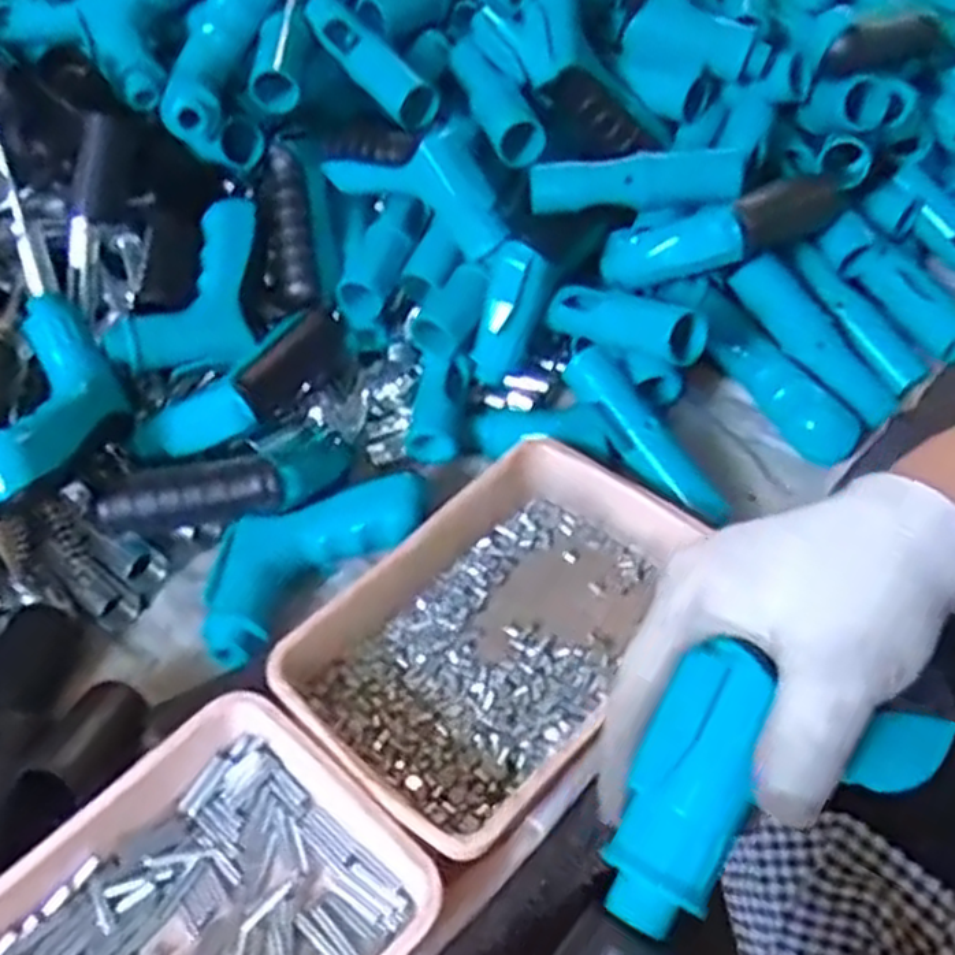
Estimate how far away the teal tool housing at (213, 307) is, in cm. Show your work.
Edges: (252, 202), (118, 362)
Physical size ≈ 12.6 cm
Size in the image = √((252 − 118)² + (362 − 202)²) = 209 px
Focal length ≈ 940 px
Depth = focal length × physical size ÷ size in the image = 940 × 12.6 ÷ 209 = 56.7 cm
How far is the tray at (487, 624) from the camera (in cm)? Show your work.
Edges: (354, 777), (642, 488)
Physical size ≈ 19.9 cm
Size in the image = √((642 − 354)² + (777 − 488)²) = 408 px
Depth = focal length × physical size ÷ size in the image = 940 × 19.9 ÷ 408 = 45.8 cm
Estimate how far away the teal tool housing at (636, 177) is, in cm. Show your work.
Edges: (530, 189), (744, 174)
Physical size ≈ 12.6 cm
Size in the image = √((744 − 530)² + (189 − 174)²) = 215 px
Depth = focal length × physical size ÷ size in the image = 940 × 12.6 ÷ 215 = 55.1 cm
